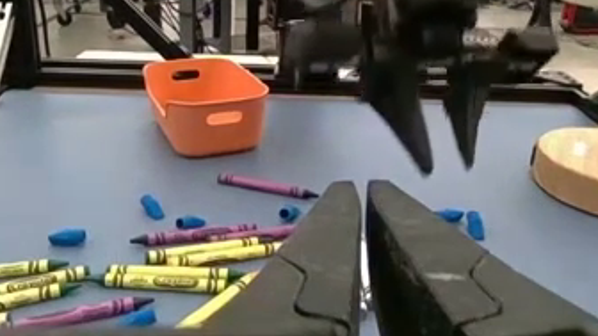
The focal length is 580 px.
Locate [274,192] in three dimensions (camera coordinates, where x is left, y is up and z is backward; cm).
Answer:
(2.1, -2.1, -50.3)

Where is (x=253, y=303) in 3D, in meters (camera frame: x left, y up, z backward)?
(0.005, -0.014, -0.064)

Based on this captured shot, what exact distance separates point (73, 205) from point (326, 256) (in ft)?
1.434

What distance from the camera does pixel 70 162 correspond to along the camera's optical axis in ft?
1.782

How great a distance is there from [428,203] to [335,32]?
0.185m

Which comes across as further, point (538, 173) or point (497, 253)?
point (538, 173)

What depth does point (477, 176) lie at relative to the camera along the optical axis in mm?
543

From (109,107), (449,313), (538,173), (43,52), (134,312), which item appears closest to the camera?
(449,313)

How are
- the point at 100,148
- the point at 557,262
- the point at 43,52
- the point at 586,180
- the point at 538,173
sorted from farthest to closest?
the point at 43,52 → the point at 100,148 → the point at 538,173 → the point at 586,180 → the point at 557,262

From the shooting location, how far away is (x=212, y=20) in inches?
111.11

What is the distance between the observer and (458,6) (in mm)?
358

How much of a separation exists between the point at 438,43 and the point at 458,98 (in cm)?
4.2

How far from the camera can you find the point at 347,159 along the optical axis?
1.876ft

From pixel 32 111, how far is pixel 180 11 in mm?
1590

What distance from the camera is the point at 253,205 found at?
1.586 feet

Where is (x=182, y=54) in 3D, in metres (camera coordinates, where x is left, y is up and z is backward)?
(0.151, 0.149, -0.744)

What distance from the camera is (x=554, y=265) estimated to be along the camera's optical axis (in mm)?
416

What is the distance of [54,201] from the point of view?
476 millimetres

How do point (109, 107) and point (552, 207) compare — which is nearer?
point (552, 207)

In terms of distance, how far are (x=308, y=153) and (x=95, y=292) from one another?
0.267 metres

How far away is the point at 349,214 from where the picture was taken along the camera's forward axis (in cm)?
8.9
